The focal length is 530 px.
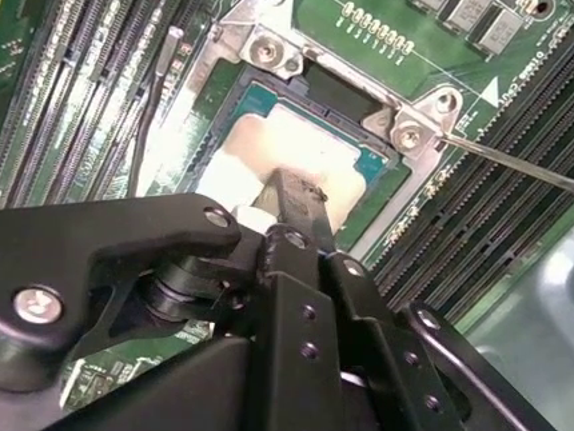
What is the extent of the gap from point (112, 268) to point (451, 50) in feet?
0.357

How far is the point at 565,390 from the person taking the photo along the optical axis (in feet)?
0.504

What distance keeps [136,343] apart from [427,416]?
13.4 centimetres

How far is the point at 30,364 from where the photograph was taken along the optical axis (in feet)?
0.201

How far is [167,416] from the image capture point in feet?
0.212

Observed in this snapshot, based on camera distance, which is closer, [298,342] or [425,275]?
[298,342]

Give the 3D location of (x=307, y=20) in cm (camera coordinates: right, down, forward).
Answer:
(0.5, -5.1, 14.1)

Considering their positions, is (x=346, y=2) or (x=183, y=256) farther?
(x=346, y=2)

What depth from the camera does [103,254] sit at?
3.20 inches

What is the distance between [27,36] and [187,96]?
0.043m

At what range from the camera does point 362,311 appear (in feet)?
0.359

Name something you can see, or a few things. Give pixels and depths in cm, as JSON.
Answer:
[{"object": "socket", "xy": [270, 47], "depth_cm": 13.9}]

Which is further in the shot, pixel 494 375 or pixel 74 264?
pixel 494 375

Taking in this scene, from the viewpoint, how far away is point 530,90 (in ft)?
0.501

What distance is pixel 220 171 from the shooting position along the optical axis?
151 mm

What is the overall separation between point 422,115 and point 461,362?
0.072 m

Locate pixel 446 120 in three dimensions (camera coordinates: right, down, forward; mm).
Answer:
(45, -27, 155)

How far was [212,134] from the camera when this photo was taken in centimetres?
15.1
